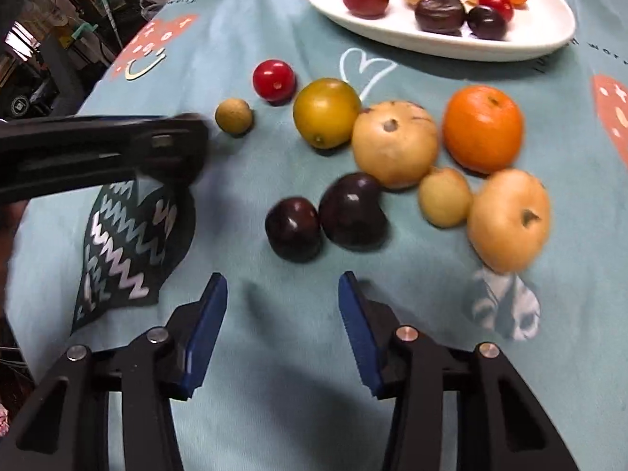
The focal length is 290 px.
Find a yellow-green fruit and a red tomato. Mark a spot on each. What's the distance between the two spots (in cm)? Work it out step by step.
Yellow-green fruit: pixel (445, 197), depth: about 11.1 cm
Red tomato: pixel (275, 80), depth: about 17.8 cm
Difference across the image: about 10.9 cm
Depth difference = 17.8 - 11.1 = 6.7 cm
Straight-line distance = sqrt(difference across the image^2 + depth difference^2) = sqrt(10.9^2 + 6.7^2) = 12.8 cm
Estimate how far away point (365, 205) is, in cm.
11.9
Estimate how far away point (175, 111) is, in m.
0.23
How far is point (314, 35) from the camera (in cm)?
20.9
